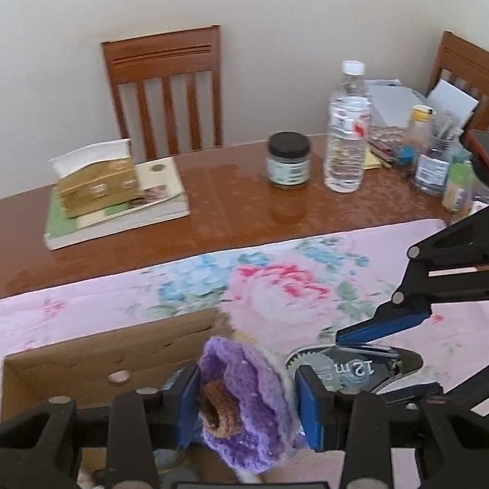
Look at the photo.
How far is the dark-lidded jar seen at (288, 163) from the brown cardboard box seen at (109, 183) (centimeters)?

approx 28.4 centimeters

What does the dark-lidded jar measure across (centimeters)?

About 7.0 centimeters, judging by the image.

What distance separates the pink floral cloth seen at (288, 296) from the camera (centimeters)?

Somewhere near 50.2 centimeters.

